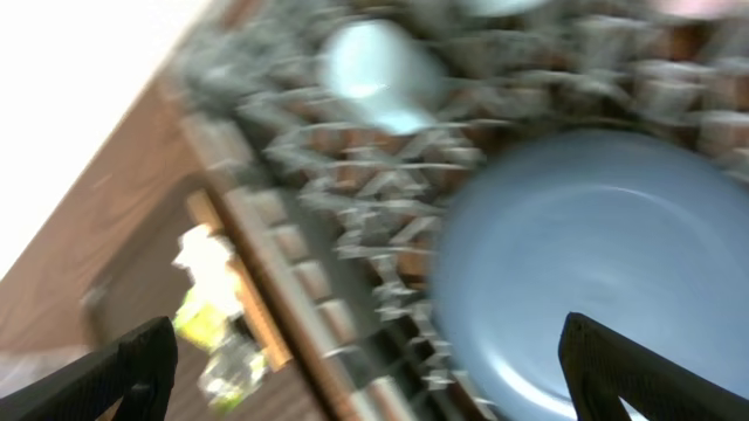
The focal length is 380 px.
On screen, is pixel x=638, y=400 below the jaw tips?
yes

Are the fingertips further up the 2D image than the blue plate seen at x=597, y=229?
no

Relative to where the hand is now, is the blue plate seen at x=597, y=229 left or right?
right

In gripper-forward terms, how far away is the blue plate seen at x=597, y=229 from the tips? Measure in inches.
about 4.1 in

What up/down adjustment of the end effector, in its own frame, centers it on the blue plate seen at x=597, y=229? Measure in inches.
down 0.8 in

